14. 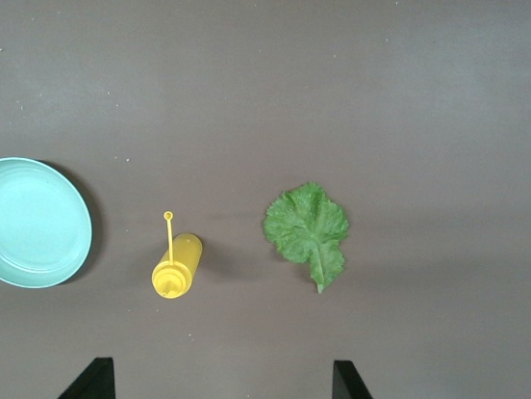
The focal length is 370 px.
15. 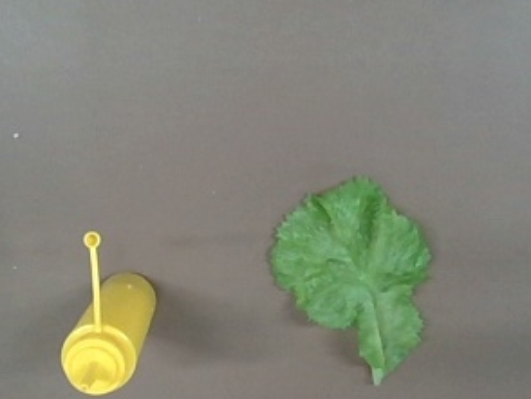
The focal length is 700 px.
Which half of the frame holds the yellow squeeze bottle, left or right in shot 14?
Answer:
Left
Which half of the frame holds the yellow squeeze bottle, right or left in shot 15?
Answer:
Left
